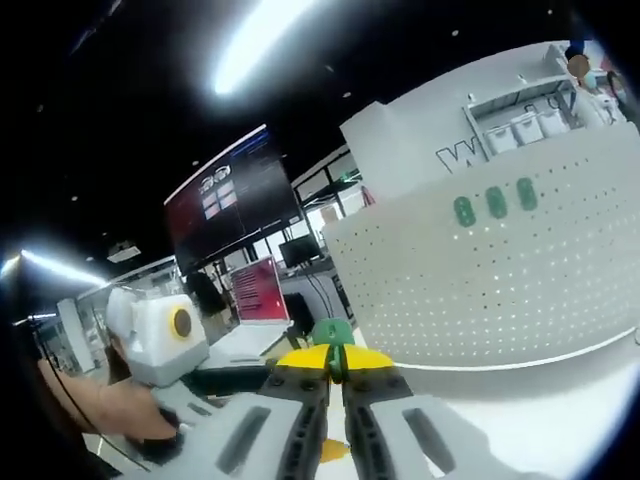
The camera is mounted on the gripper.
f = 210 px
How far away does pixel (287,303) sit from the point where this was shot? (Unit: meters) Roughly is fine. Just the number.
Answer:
2.7
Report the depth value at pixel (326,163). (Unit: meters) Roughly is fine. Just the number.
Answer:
4.1
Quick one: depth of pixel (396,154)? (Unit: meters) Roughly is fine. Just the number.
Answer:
2.6
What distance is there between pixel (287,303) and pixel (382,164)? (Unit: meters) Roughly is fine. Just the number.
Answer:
2.3
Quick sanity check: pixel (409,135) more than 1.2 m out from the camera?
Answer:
yes
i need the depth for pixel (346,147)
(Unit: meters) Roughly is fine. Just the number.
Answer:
3.7
